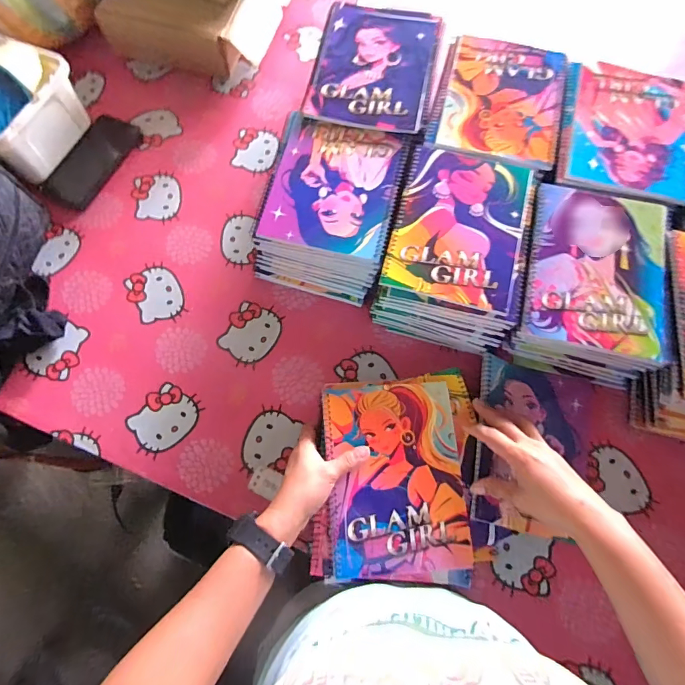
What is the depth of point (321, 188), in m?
0.52
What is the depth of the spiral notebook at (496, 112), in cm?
56.4
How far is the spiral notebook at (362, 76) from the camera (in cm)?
57.6
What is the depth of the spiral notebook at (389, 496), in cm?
46.8
